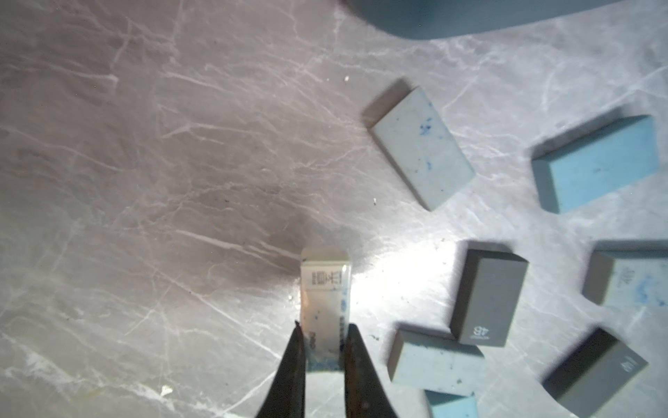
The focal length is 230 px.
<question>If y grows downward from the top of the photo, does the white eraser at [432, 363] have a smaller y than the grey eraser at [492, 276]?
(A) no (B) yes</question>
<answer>A</answer>
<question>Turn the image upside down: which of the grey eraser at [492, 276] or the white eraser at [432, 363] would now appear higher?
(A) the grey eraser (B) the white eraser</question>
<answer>B</answer>
